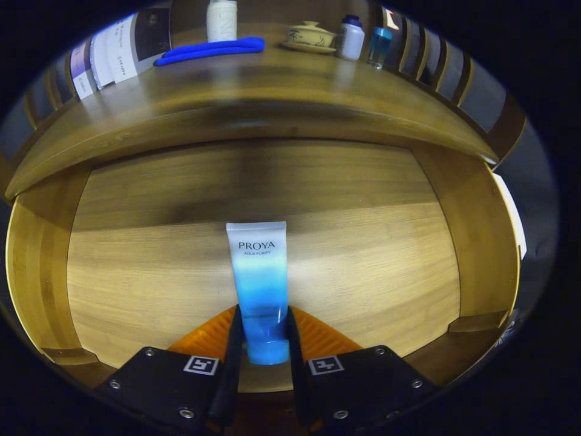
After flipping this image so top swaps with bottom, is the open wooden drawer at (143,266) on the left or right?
Left.
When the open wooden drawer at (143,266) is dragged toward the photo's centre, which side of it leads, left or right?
Right.
